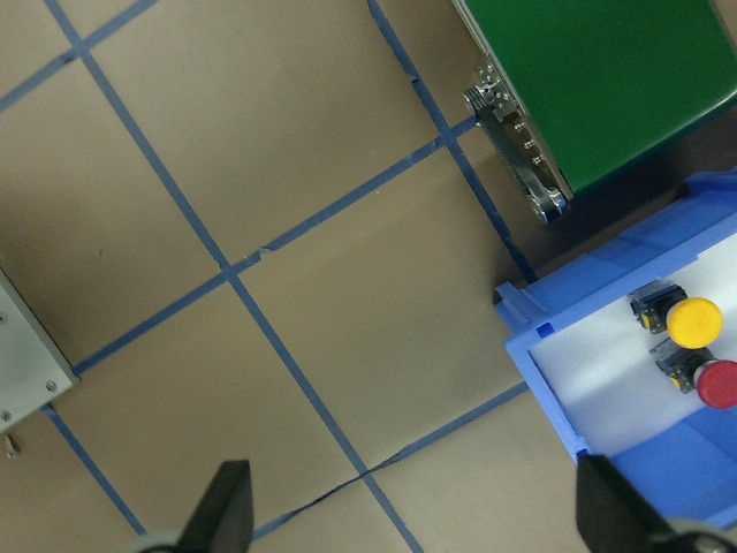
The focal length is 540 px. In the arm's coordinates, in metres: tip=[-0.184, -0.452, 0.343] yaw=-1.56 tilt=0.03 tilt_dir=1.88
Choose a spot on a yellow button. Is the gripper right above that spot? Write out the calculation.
Yellow button: pixel (694, 322)
Where the gripper would land: (394, 294)
Offset right in the image ≈ 0.216 m
Offset up in the image ≈ -0.006 m
Image right, in the arm's axes = (cos(yaw), sin(yaw)) = (cos(-1.56), sin(-1.56)) = (0.011, -1.000)
Image up, in the arm's axes = (-sin(yaw), cos(yaw)) = (1.000, 0.011)
Move = offset right · image right + offset up · image up = 0.216 · (0.011, -1.000) + (-0.006) · (1.000, 0.011) = (-0.004, -0.216) m
Goal = tip + move = (-0.184, -0.452) + (-0.004, -0.216) = (-0.188, -0.668) m
Distance to move = √((-0.004)² + (-0.216)²) = 0.216 m
Lined up (within 0.02 m)? 0.216 ≥ 0.02, so no
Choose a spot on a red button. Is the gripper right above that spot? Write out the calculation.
Red button: pixel (716, 383)
Where the gripper would land: (394, 294)
Offset right in the image ≈ 0.236 m
Offset up in the image ≈ -0.054 m
Image right, in the arm's axes = (cos(yaw), sin(yaw)) = (cos(-1.56), sin(-1.56)) = (0.011, -1.000)
Image up, in the arm's axes = (-sin(yaw), cos(yaw)) = (1.000, 0.011)
Move = offset right · image right + offset up · image up = 0.236 · (0.011, -1.000) + (-0.054) · (1.000, 0.011) = (-0.051, -0.237) m
Goal = tip + move = (-0.184, -0.452) + (-0.051, -0.237) = (-0.235, -0.689) m
Distance to move = √((-0.051)² + (-0.237)²) = 0.242 m
Lined up (within 0.02 m)? 0.242 ≥ 0.02, so no
